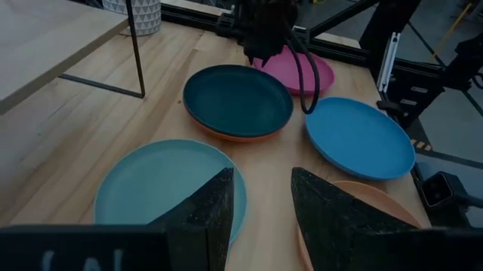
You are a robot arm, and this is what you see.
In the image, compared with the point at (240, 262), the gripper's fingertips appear higher.
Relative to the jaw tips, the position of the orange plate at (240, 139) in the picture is higher.
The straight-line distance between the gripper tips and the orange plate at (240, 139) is 29.2 cm.
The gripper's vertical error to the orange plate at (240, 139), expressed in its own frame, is 8.3 cm down.
